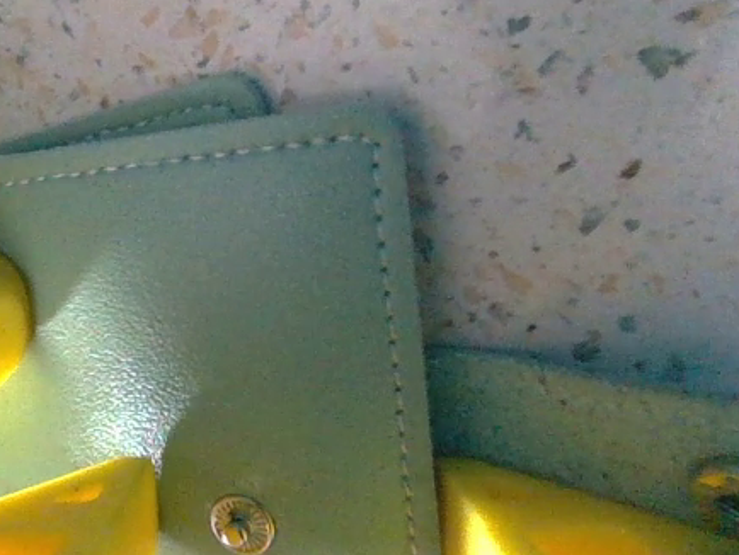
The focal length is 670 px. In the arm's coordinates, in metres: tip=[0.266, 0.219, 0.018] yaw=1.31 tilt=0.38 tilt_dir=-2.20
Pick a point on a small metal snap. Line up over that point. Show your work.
Small metal snap: at (239, 523)
Spot straight below the gripper: (289, 489)
Error right in the picture ~ -0.007 m
Error up in the picture ~ -0.003 m
Picture right, in the arm's axes = (cos(yaw), sin(yaw)) = (cos(1.31), sin(1.31)) = (0.258, 0.966)
Picture up, in the arm's axes = (-sin(yaw), cos(yaw)) = (-0.966, 0.258)
Move = error right * picture right + error up * picture up = -0.007 * (0.258, 0.966) + (-0.003) * (-0.966, 0.258) = (0.001, -0.008) m
New position = tip + move = (0.266, 0.219) + (0.001, -0.008) = (0.267, 0.211) m
Length of the move = sqrt(0.001**2 + (-0.008)**2) = 0.008 m
Lined up before the move (within 0.02 m)? 0.008 < 0.02, so yes
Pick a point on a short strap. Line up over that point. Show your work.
Short strap: at (738, 499)
Spot straight below the gripper: (289, 489)
Error right in the picture ~ 0.051 m
Error up in the picture ~ 0.013 m
Picture right, in the arm's axes = (cos(yaw), sin(yaw)) = (cos(1.31), sin(1.31)) = (0.258, 0.966)
Picture up, in the arm's axes = (-sin(yaw), cos(yaw)) = (-0.966, 0.258)
Move = error right * picture right + error up * picture up = 0.051 * (0.258, 0.966) + 0.013 * (-0.966, 0.258) = (0.001, 0.053) m
New position = tip + move = (0.266, 0.219) + (0.001, 0.053) = (0.267, 0.272) m
Length of the move = sqrt(0.001**2 + 0.053**2) = 0.053 m
Lined up before the move (within 0.02 m)? 0.053 >= 0.02, so no
